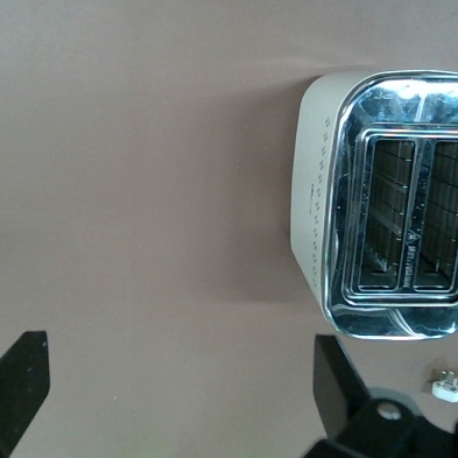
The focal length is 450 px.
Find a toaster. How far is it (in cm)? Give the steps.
Location: (400, 161)
Opposite edges: (381, 338), (408, 71)
Size in the image = √((408 - 381)² + (338 - 71)²) = 268 px
True size ≈ 24.2 cm
Depth = focal length · true size / size in the image = 450 · 24.2 / 268 = 40.6 cm
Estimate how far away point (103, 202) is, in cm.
56.8
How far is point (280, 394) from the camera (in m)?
0.643
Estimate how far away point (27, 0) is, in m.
0.510
